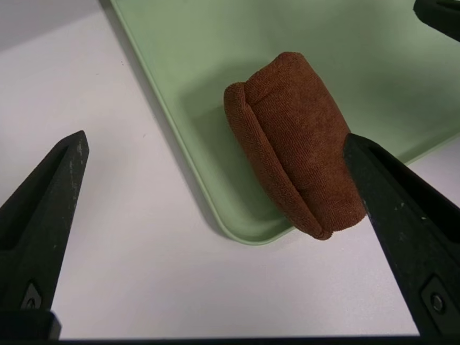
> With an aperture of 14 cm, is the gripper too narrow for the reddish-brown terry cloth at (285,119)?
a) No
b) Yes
a
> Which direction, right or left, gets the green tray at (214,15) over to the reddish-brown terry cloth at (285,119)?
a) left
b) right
b
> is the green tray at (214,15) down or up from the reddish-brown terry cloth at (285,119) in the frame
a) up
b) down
a
